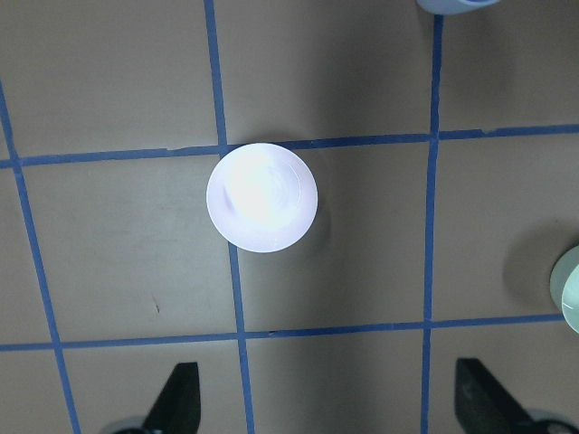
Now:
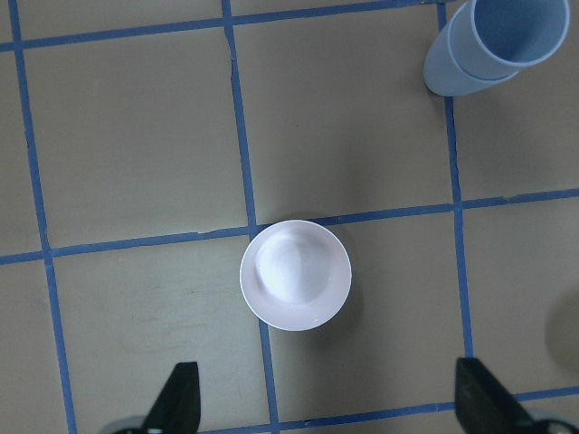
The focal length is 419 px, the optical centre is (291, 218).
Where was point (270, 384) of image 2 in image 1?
[238, 297]
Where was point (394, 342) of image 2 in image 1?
[358, 266]
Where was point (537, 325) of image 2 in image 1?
[498, 258]
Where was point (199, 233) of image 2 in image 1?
[169, 150]
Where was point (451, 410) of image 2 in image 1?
[406, 330]
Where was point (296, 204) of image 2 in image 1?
[268, 125]
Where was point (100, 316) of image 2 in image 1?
[73, 227]
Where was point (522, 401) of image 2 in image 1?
[472, 326]
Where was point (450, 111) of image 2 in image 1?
[438, 32]
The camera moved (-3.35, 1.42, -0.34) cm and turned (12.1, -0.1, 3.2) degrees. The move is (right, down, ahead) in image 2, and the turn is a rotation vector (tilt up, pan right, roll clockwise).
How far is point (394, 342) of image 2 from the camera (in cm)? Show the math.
Match in image 1: (358, 266)
Lens distortion: small
Corrected for the turn = (358, 266) rotated by (-12.1, 0.1, -3.2) degrees = (367, 355)
Parallax in x = 367 - 394 = -27 px
Pixels from centre = 367 - 291 = 76 px
Depth = (focal length * move right - pixels from centre * move ahead) / parallax = (419 * (-3.35) - 76 * (-0.34)) / (-27) = (-1403.65 - (-25.84)) / (-27) = -1377.81 / (-27) = 51.0 cm
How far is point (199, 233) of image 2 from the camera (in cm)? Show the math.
Match in image 1: (169, 150)
Lens distortion: small
Corrected for the turn = (169, 150) rotated by (-12.1, 0.1, -3.2) degrees = (170, 246)
Parallax in x = 170 - 199 = -29 px
Pixels from centre = 170 - 291 = -121 px
Depth = (focal length * move right - pixels from centre * move ahead) / parallax = (419 * (-3.35) - (-121) * (-0.34)) / (-29) = (-1403.65 - 41.14) / (-29) = -1444.79 / (-29) = 49.8 cm
